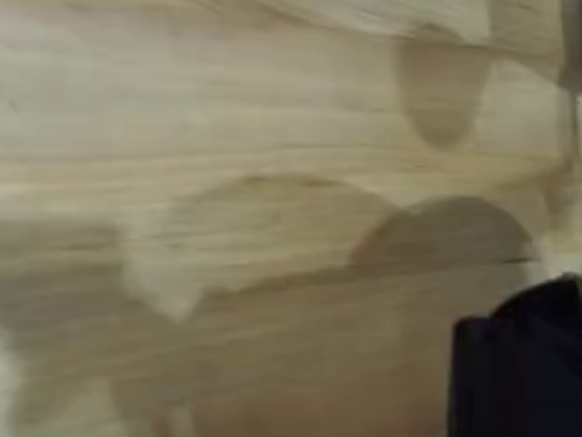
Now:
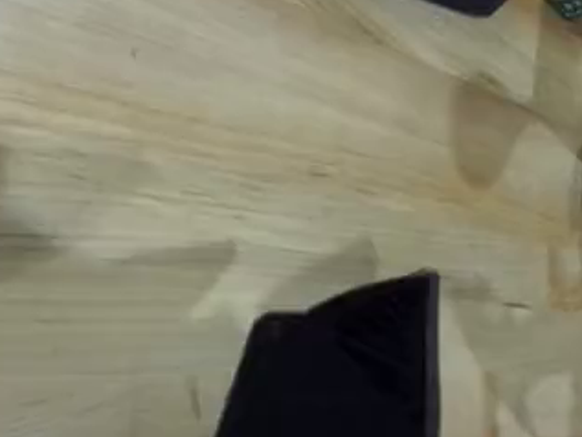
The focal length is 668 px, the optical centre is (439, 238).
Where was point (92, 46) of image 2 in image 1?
out of view
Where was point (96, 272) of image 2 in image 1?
[29, 340]
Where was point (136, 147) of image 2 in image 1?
[42, 202]
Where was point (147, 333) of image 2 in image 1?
[101, 387]
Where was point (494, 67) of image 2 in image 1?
[438, 12]
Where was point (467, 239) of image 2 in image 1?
[445, 205]
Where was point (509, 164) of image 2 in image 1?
[478, 113]
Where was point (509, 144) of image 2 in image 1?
[474, 91]
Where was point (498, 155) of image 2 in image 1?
[463, 106]
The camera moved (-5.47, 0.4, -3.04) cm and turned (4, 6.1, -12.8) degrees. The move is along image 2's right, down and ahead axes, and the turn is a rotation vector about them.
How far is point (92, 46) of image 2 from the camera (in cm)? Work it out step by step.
Same point in image 1: out of view, so can't triangulate
Depth ≈ 27.3 cm
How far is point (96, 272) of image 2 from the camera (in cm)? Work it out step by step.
Same point in image 1: (29, 340)
Lens distortion: small
With the camera's turn undone = (29, 340) rotated by (-4, -6.1, 12.8) degrees = (-99, 287)
Shift in x = -99 − 96 = -195 px
Pixels from centre = -99 − 439 = -538 px
Depth = (focal length × move right − pixels from centre × move ahead) / shift = (668 × (-5.47) − (-538) × (-3.04)) / (-195) = (-3653.96 − 1635.52) / (-195) = -5289.48 / (-195) = 27.1 cm
